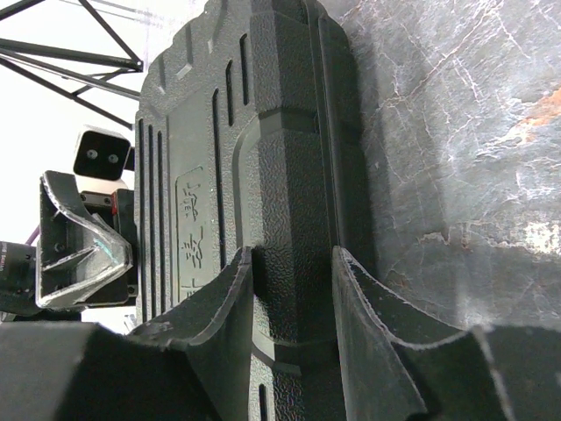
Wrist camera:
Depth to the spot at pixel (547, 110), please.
0.115 m.
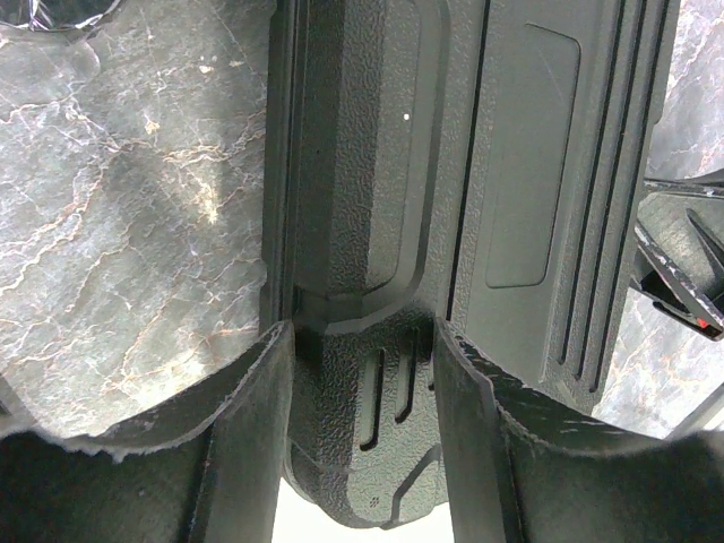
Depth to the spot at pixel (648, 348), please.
0.344 m.
